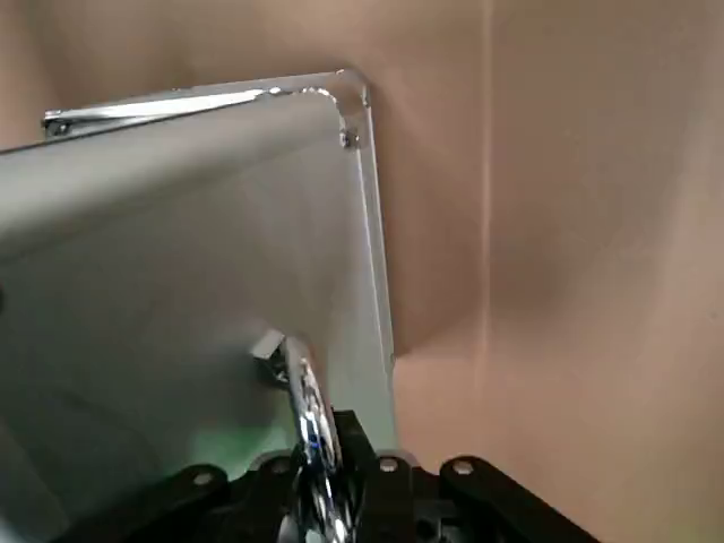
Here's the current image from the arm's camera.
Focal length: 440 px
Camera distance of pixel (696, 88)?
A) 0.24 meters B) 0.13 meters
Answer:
A
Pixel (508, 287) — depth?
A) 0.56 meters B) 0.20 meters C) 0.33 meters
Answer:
C
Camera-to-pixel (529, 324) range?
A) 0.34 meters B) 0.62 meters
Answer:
A
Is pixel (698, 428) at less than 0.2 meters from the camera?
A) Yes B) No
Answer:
B
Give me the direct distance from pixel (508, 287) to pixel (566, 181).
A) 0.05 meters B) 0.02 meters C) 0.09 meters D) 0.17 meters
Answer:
C
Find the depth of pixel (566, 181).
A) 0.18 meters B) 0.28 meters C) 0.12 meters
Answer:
B
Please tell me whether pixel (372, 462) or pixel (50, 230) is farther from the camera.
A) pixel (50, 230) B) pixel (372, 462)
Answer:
B
